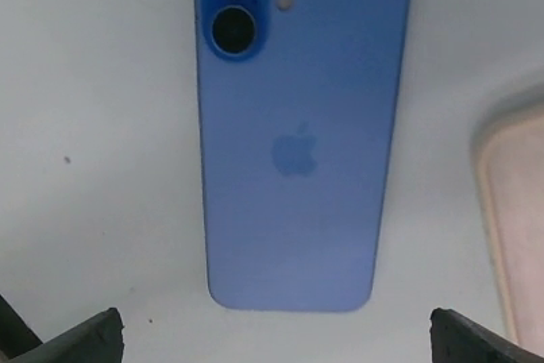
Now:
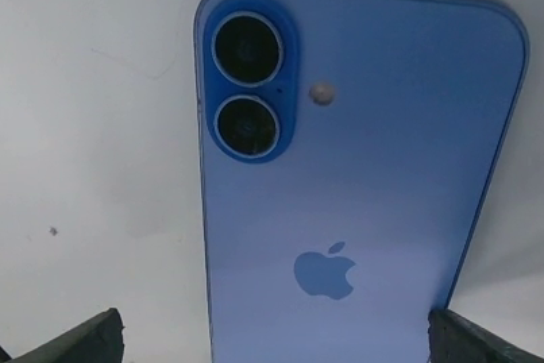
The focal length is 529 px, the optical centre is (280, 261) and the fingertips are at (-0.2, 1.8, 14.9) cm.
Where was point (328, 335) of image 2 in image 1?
[301, 212]
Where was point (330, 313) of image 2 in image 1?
[301, 189]
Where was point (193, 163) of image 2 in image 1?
[188, 73]
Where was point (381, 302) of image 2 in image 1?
[338, 173]
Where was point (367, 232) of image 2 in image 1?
[323, 111]
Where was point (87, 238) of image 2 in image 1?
[96, 163]
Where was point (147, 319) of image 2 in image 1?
[147, 236]
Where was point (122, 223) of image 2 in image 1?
[128, 141]
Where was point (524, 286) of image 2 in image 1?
[438, 147]
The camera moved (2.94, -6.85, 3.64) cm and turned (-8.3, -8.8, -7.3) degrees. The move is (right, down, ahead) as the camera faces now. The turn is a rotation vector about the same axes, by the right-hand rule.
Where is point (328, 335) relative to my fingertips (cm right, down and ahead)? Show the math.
Match in image 1: (301, 212)
Lens distortion: small
Without the rotation = (301, 212) rotated by (8.3, 8.8, 7.3) degrees = (396, 140)
Parallax in y = 140 - 335 = -195 px
Pixels from centre = 140 - 261 = -121 px
Depth = (focal length * move down - pixels from centre * move ahead) / parallax = (529 * (-6.85) - (-121) * 3.64) / (-195) = (-3623.65 - (-440.44)) / (-195) = -3183.21 / (-195) = 16.3 cm
Right of the camera = (x - centre x) * depth / focal length = (328 - 280) * 16.3 / 529 = 1.5 cm
Down from the camera = (y - centre y) * depth / focal length = (335 - 261) * 16.3 / 529 = 2.3 cm
From the fingertips = (right, down, depth) - fingertips = (1.5, 2.3, 16.3) - (-0.2, 1.8, 14.9) = (1.7, 0.5, 1.4) cm
Between the fingers? maybe
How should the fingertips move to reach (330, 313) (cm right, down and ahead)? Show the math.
Match in image 1: (301, 189)
Lens distortion: small
Without the rotation = (301, 189) rotated by (8.3, 8.8, 7.3) degrees = (400, 115)
Parallax in y = 115 - 313 = -198 px
Pixels from centre = 115 - 261 = -146 px
Depth = (focal length * move down - pixels from centre * move ahead) / parallax = (529 * (-6.85) - (-146) * 3.64) / (-198) = (-3623.65 - (-531.44)) / (-198) = -3092.21 / (-198) = 15.6 cm
Right of the camera = (x - centre x) * depth / focal length = (330 - 280) * 15.6 / 529 = 1.5 cm
Down from the camera = (y - centre y) * depth / focal length = (313 - 261) * 15.6 / 529 = 1.5 cm
From the fingertips = (right, down, depth) - fingertips = (1.5, 1.5, 15.6) - (-0.2, 1.8, 14.9) = (1.7, -0.3, 0.7) cm
Between the fingers? maybe
